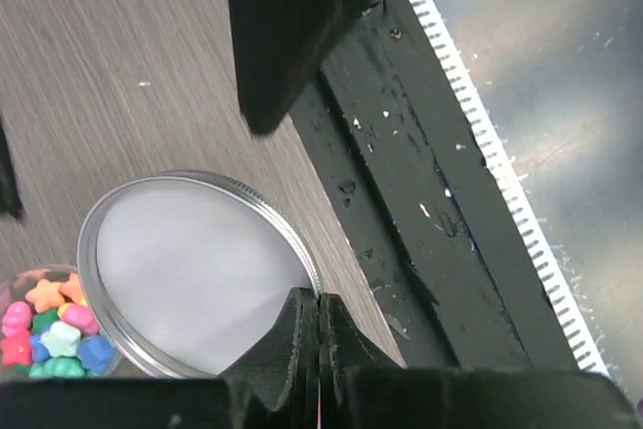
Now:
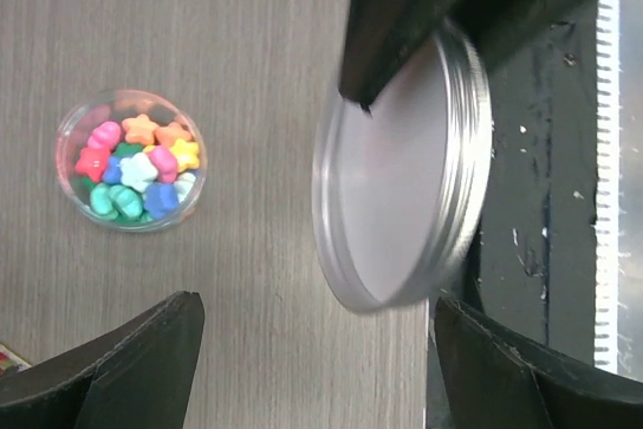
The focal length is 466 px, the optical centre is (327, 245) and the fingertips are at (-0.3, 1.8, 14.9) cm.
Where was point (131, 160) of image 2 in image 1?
[50, 332]
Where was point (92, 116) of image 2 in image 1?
out of view
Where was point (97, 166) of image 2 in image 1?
[22, 350]
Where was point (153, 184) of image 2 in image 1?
[81, 343]
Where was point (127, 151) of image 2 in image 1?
[43, 323]
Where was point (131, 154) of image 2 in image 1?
[48, 325]
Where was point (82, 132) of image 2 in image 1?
out of view
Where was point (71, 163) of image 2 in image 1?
out of view
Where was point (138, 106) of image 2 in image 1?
[35, 275]
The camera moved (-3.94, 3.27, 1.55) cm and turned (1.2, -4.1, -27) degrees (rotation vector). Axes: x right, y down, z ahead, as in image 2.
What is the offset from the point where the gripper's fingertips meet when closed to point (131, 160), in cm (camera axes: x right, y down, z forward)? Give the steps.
Match in image 1: (50, 332)
Lens distortion: small
With the camera's turn undone = (50, 332) rotated by (-1.2, 4.1, 27) degrees = (81, 215)
Parallax in y = 215 - 160 = 55 px
Pixels from centre = 215 - 245 = -30 px
Depth = (focal length * move down - pixels from centre * move ahead) / parallax = (466 * 3.27 - (-30) * 1.55) / 55 = (1523.82 - (-46.5)) / 55 = 1570.32 / 55 = 28.6 cm
Right of the camera ≈ -12.1 cm
Down from the camera ≈ -5.3 cm
From the fingertips = (right, down, depth) - fingertips = (-12.1, -5.3, 28.6) - (-0.3, 1.8, 14.9) = (-11.8, -7.1, 13.7) cm
Between the fingers? no
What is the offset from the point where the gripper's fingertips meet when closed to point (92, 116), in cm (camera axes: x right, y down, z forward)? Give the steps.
Match in image 1: out of view, so can't triangulate
Depth by eye ≈ 29.5 cm
Right of the camera ≈ -15.0 cm
Down from the camera ≈ -8.3 cm
From the fingertips = (right, down, depth) - fingertips = (-15.0, -8.3, 29.5) - (-0.3, 1.8, 14.9) = (-14.7, -10.1, 14.6) cm
Between the fingers? no
